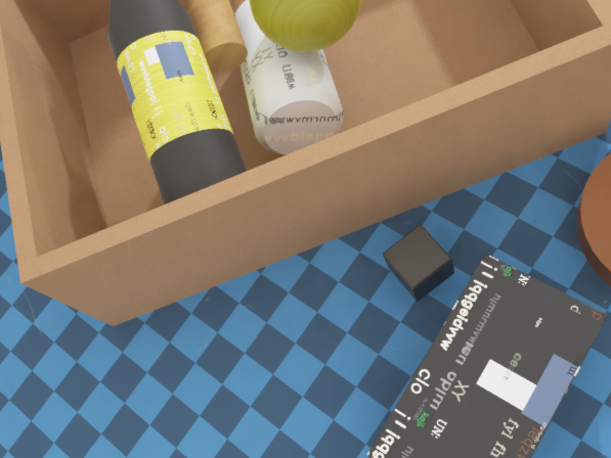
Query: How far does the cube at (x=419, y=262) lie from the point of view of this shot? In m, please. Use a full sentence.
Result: The cube at (x=419, y=262) appears at a camera distance of 0.477 m.
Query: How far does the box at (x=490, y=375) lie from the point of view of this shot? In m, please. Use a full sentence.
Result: The box at (x=490, y=375) appears at a camera distance of 0.406 m.
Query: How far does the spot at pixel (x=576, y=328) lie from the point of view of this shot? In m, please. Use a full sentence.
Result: The spot at pixel (x=576, y=328) appears at a camera distance of 0.404 m.
